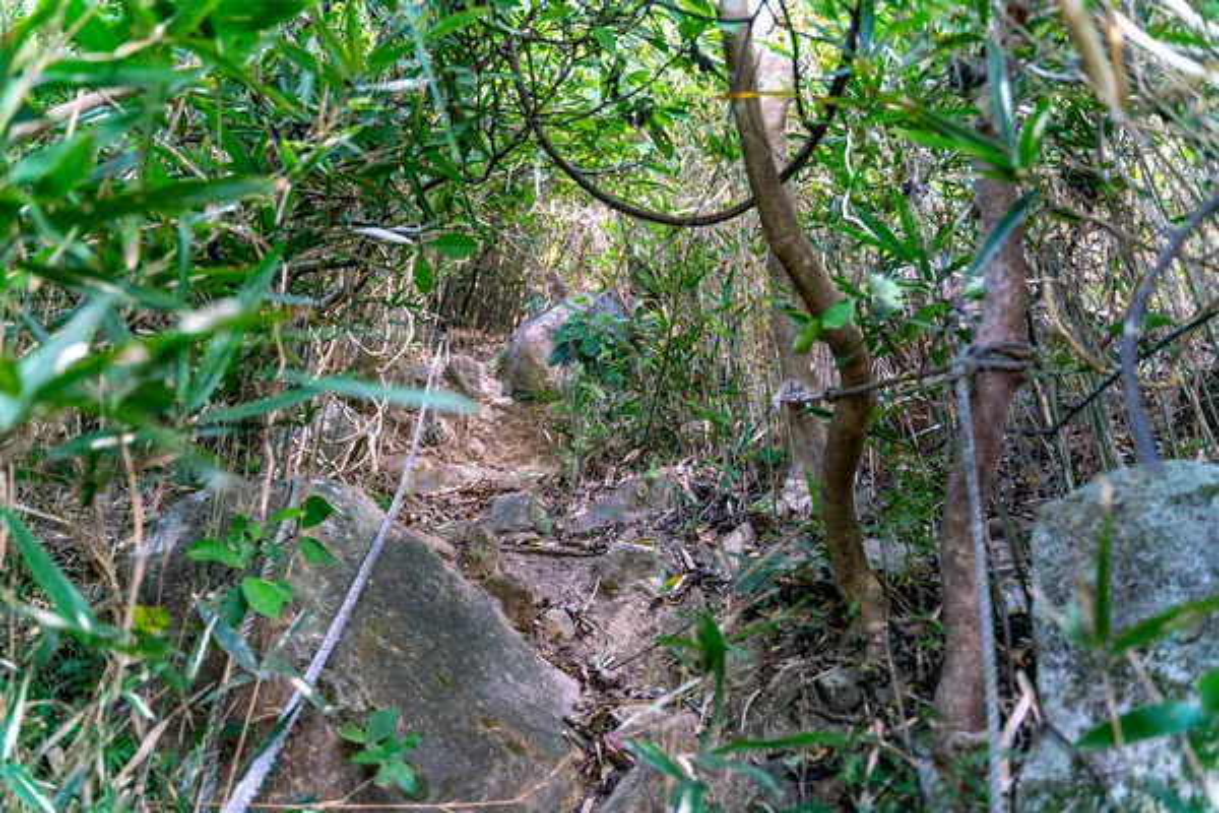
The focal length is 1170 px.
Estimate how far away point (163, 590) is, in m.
2.369
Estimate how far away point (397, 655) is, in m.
2.431
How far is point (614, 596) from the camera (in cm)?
331.7
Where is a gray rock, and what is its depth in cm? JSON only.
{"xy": [630, 503], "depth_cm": 409.9}
